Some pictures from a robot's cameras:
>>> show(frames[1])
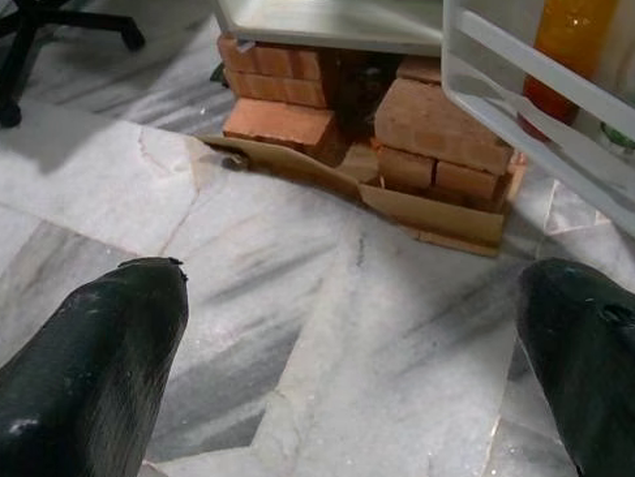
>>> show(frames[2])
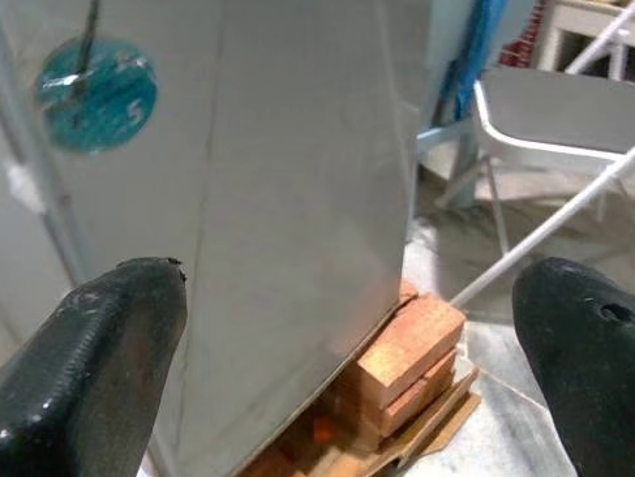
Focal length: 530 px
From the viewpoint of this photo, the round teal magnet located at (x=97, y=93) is 313 millimetres away.
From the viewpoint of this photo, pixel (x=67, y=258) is 349 millimetres away.
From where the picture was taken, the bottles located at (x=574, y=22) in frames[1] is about 487 millimetres away.
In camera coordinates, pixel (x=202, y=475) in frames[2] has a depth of 592 millimetres.
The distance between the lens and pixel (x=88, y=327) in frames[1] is 67 millimetres.
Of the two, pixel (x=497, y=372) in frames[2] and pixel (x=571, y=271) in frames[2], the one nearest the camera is pixel (x=571, y=271) in frames[2].
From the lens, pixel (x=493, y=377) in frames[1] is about 750 millimetres away.
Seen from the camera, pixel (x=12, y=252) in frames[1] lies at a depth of 1067 millimetres.
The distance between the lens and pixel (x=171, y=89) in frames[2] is 351 millimetres.
